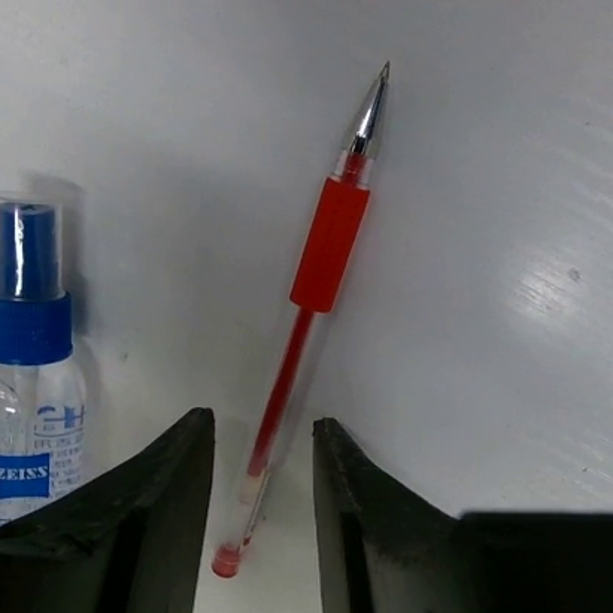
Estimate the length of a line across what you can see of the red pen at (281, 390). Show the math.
Physical size ≈ 14.2 cm
Opposite edges: (222, 576), (388, 62)
Size in the image = √((388 − 222)² + (576 − 62)²) = 540 px
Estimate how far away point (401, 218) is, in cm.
13.4
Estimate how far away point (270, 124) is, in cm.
13.6
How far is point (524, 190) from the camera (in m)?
0.125
